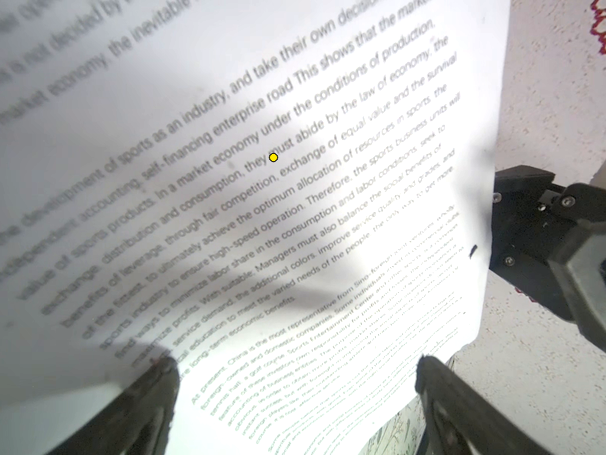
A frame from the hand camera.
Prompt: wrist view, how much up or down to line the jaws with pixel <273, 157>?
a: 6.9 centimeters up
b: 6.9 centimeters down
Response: a

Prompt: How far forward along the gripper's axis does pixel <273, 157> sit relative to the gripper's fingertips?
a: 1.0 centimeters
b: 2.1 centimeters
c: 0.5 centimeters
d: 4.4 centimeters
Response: b

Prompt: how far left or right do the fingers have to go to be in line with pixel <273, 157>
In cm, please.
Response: 0.8 centimeters to the left.

